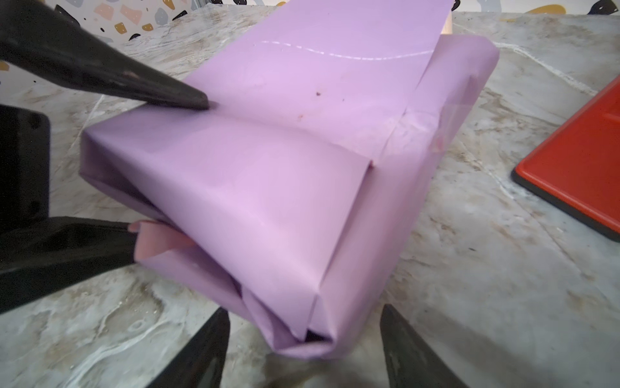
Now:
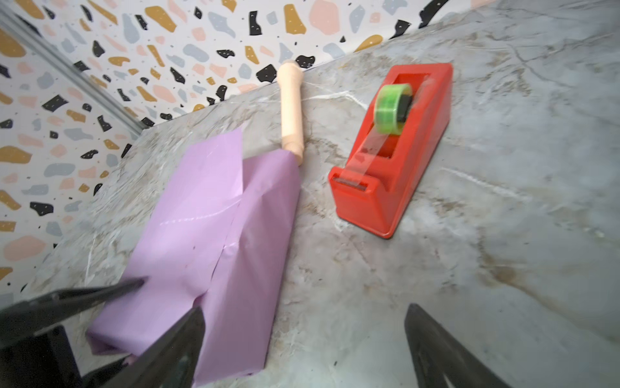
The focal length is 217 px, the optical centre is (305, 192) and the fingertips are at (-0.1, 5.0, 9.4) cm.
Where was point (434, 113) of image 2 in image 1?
out of view
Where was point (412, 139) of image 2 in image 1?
out of view
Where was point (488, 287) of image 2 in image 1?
out of view
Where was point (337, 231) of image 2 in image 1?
[505, 195]
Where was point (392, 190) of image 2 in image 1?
out of view
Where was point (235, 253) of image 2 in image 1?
[431, 132]
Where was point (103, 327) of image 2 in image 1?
[120, 136]
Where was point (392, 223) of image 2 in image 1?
out of view
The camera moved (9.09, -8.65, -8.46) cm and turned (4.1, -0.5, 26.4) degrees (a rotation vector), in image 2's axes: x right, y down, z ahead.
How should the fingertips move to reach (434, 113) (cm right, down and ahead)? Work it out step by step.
Match in image 1: out of view, so can't triangulate
Depth by eye ≈ 19.4 cm
Right of the camera ≈ 11.5 cm
Down from the camera ≈ -6.6 cm
Offset = (right, down, depth) − fingertips = (11.5, -6.6, 19.4) − (-0.1, 5.0, 9.4) = (11.6, -11.6, 10.0) cm
Between the fingers? no
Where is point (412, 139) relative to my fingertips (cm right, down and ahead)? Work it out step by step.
Match in image 1: out of view, so can't triangulate
Depth by eye ≈ 18.0 cm
Right of the camera ≈ 8.9 cm
Down from the camera ≈ -4.1 cm
Offset = (right, down, depth) − fingertips = (8.9, -4.1, 18.0) − (-0.1, 5.0, 9.4) = (9.0, -9.1, 8.6) cm
Between the fingers? no
